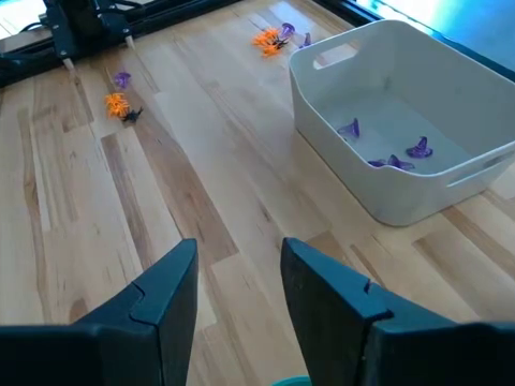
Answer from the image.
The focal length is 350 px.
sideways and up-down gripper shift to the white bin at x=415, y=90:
0.211 m to the right, then 0.028 m up
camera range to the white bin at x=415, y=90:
0.376 m
